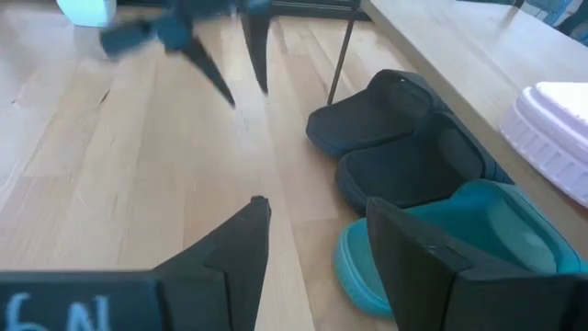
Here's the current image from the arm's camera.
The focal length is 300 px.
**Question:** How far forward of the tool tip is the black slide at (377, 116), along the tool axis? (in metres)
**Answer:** That'd be 0.258 metres.

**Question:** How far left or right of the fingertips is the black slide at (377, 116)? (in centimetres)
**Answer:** Should be 8.8 centimetres to the right.

